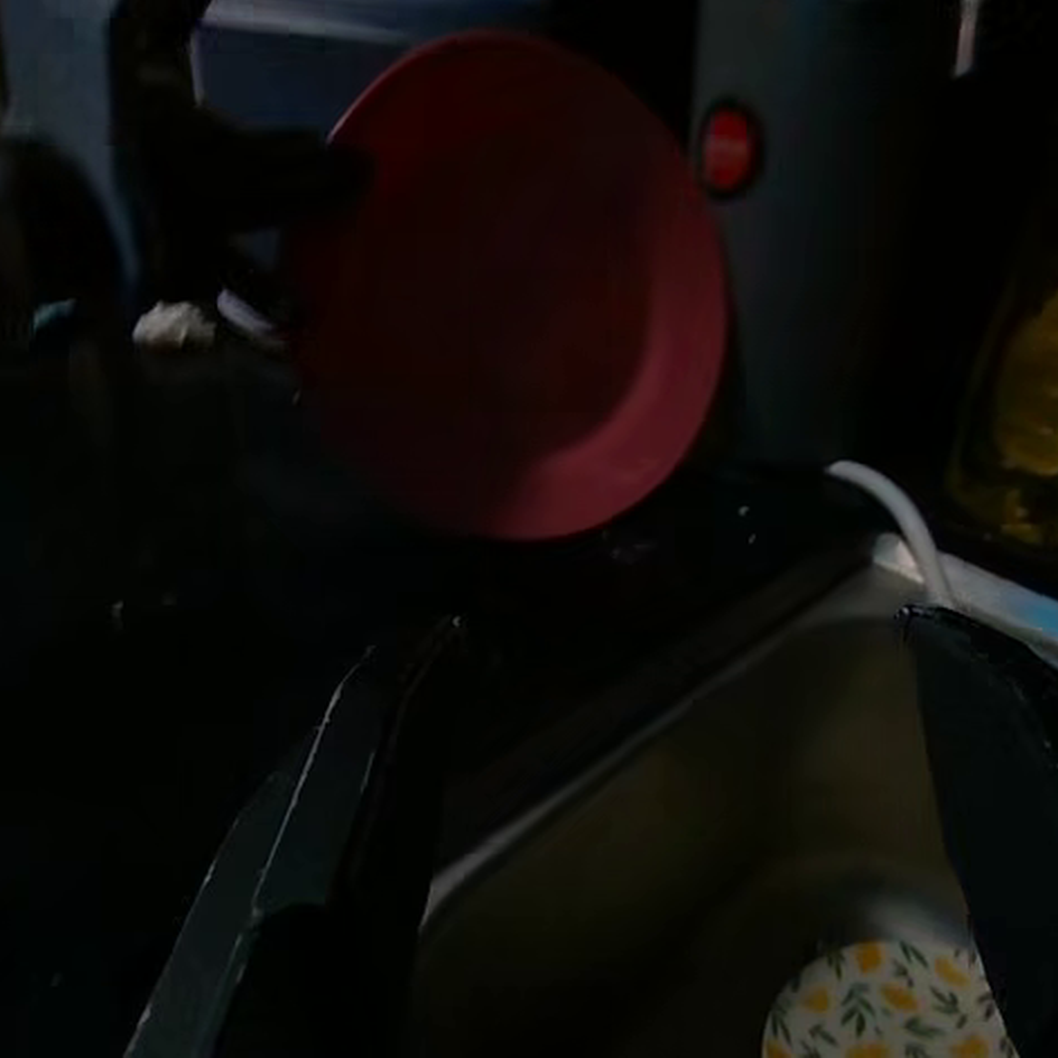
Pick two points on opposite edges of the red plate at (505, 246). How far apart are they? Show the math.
Actual span: about 20.0 cm
Endpoints: (490, 34), (526, 539)
Span in the image = sqrt((526 - 490)^2 + (539 - 34)^2) = 506 px
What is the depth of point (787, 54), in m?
0.399
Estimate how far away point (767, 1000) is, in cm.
42.6
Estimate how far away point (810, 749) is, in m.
0.435
